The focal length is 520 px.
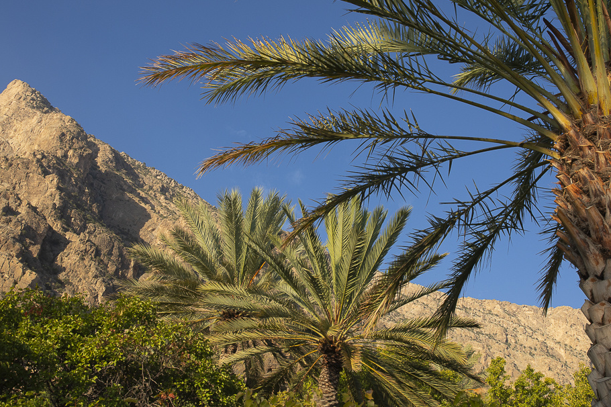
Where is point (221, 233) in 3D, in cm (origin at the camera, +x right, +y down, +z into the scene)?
(-238, 84, 1482)

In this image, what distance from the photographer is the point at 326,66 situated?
5.30 m

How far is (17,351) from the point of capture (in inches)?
337

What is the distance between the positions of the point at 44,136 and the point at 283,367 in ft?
221

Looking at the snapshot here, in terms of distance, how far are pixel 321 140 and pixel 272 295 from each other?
7.97m

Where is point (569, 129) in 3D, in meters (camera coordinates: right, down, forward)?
(2.19, -0.61, 4.23)

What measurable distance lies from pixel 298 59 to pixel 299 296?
6.86 m

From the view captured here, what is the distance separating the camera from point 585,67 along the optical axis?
13.7ft

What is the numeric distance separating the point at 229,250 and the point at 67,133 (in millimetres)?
61437

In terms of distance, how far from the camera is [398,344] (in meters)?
12.0

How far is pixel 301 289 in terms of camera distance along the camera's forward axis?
11642 millimetres

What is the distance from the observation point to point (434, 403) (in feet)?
34.4

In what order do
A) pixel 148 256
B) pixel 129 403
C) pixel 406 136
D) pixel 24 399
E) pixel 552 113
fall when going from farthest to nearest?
pixel 148 256
pixel 129 403
pixel 24 399
pixel 406 136
pixel 552 113

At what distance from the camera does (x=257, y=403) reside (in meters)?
3.58

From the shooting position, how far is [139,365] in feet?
31.4

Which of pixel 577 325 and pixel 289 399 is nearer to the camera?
pixel 289 399

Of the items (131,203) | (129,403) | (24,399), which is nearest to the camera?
(24,399)

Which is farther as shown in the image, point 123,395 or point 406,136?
point 123,395

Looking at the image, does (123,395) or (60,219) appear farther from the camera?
(60,219)

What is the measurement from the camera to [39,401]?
6.70 metres

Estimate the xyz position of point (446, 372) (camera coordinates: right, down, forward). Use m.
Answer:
(5.04, 6.00, 18.47)

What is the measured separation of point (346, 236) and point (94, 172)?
193ft

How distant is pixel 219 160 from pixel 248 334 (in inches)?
234
